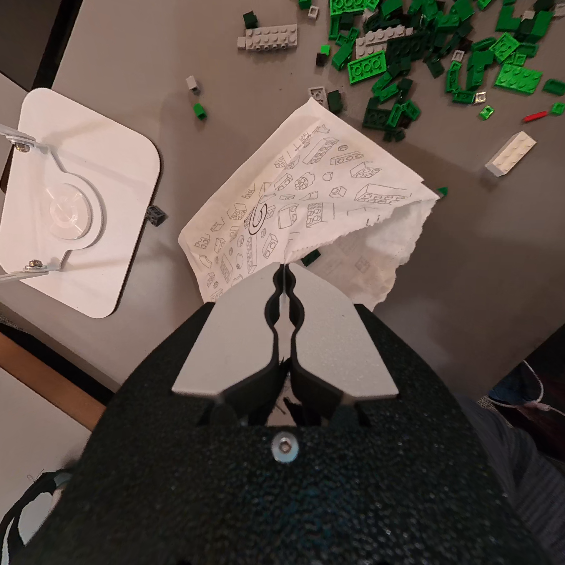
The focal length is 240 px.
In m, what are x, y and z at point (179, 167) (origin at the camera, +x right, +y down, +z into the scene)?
(-0.112, -0.124, 0.257)

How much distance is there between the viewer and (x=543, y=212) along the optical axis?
22.3cm

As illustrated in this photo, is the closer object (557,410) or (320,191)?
(320,191)

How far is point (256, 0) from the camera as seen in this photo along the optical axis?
21.9 centimetres

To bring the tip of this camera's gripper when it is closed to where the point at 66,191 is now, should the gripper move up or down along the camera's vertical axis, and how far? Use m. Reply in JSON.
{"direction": "up", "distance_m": 0.093}

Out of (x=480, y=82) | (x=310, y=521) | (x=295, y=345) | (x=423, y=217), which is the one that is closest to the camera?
(x=310, y=521)

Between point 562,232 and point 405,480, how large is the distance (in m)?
0.312

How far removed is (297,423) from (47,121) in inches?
17.62

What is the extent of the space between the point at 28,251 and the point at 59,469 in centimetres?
26.3

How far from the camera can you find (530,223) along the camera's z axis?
22.6 centimetres

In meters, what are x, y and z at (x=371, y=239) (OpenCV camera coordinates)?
(0.053, -0.026, 0.141)

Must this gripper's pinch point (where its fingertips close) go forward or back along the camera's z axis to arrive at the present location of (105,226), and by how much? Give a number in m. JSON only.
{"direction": "forward", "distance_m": 0.132}

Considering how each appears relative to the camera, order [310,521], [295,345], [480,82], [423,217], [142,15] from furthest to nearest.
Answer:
[142,15] > [480,82] > [423,217] > [295,345] > [310,521]

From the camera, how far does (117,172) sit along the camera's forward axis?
0.860ft

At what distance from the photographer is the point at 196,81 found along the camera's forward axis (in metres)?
0.238

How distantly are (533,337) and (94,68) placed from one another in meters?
0.533

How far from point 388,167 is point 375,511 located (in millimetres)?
157

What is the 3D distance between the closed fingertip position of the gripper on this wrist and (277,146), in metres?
0.144

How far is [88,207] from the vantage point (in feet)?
0.877

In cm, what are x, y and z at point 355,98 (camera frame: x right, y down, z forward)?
(6.9, -17.4, 22.4)

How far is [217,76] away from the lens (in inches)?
9.25

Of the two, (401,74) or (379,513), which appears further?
(401,74)

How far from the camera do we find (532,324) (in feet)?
0.794

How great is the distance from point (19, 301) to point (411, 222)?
0.461 m

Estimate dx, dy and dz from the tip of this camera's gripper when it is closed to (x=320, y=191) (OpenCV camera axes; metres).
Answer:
(0.024, -0.049, 0.009)

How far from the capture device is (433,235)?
0.781ft

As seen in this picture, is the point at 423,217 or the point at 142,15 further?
the point at 142,15
